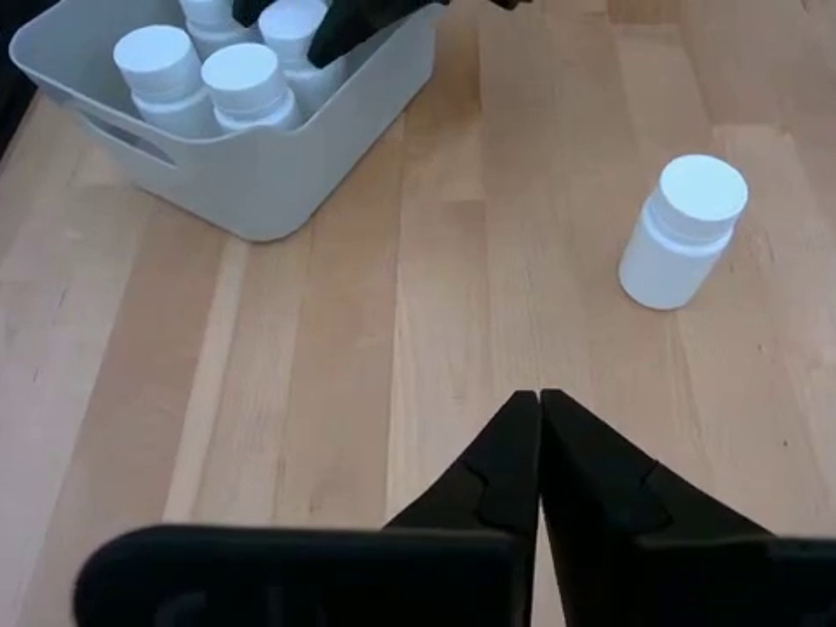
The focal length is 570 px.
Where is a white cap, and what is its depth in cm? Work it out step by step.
Location: (155, 53)
Endpoints: (124, 79), (192, 48)
Apparent size = √((192 − 124)² + (79 − 48)²) = 75 px
True size ≈ 3.5 cm
Depth = focal length × true size ÷ apparent size = 570 × 3.5 ÷ 75 = 26.6 cm
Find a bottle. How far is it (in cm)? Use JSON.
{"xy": [694, 208], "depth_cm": 22.4}
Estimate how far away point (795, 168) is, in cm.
32.6
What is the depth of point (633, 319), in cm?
27.8
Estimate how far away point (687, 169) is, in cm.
23.3
